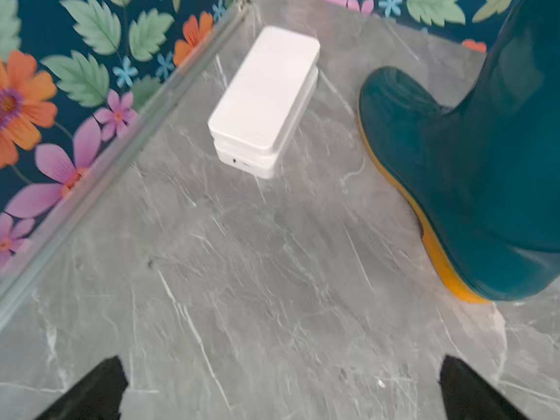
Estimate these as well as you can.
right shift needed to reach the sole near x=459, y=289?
yes
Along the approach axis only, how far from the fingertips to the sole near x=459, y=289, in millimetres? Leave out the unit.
151
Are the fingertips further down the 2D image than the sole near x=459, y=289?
yes
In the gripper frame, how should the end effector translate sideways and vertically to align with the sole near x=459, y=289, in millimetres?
right by 148, then down by 110
